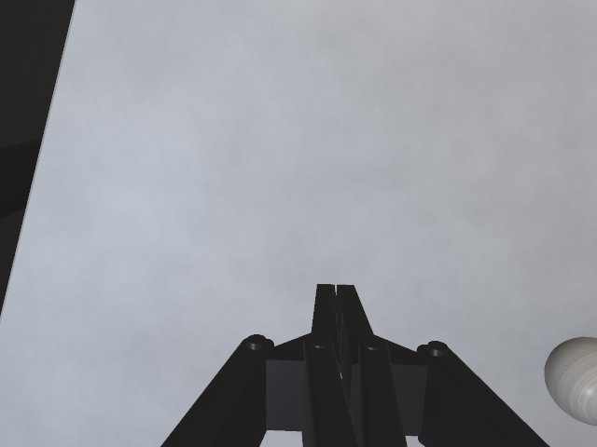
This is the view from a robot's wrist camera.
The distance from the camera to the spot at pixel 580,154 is 28 centimetres.
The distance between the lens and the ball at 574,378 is 28 centimetres.
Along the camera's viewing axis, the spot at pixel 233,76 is 26 centimetres out.
